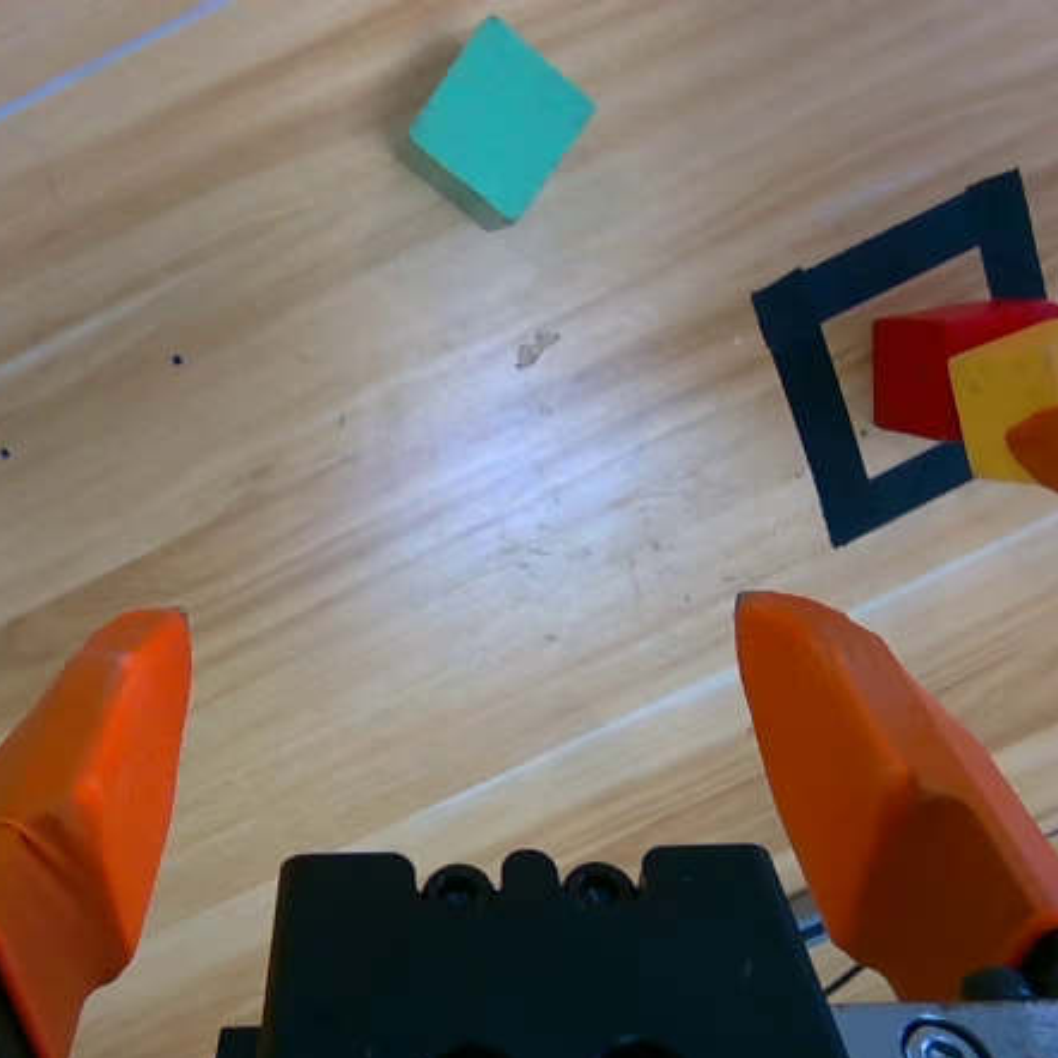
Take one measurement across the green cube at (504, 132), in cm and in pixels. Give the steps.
True span ≈ 4.0 cm
Opposite edges: (438, 84), (554, 169)
Apparent span = √((554 - 438)² + (169 - 84)²) = 144 px
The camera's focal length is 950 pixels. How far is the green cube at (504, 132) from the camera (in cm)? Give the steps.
Distance = focal length × true span / apparent span = 950 × 4.0 / 144 = 26.4 cm
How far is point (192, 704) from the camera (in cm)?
35.3
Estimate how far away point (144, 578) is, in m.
0.337
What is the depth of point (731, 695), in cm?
37.4
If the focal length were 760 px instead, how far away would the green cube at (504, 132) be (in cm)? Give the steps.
Distance = focal length × true span / apparent span = 760 × 4.0 / 144 = 21.1 cm
